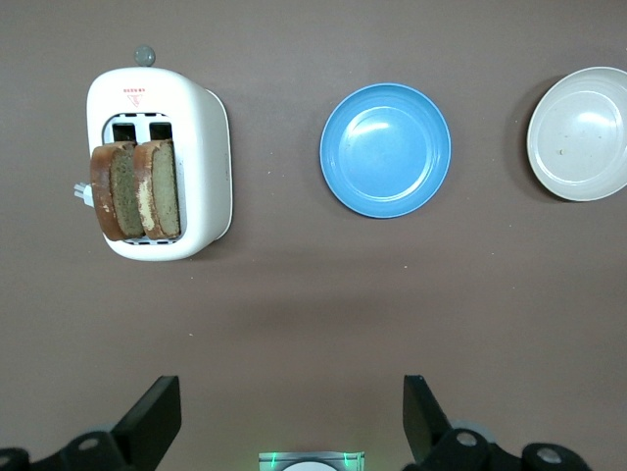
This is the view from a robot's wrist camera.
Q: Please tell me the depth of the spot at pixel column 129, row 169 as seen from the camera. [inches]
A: 16.4
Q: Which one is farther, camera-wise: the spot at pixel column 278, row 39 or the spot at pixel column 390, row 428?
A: spot at pixel column 390, row 428
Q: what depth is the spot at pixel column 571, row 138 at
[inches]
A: 23.1
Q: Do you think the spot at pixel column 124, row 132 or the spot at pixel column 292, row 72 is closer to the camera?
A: spot at pixel column 124, row 132
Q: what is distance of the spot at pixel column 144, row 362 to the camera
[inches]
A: 25.8
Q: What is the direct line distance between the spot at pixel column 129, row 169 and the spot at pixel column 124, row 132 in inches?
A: 2.7
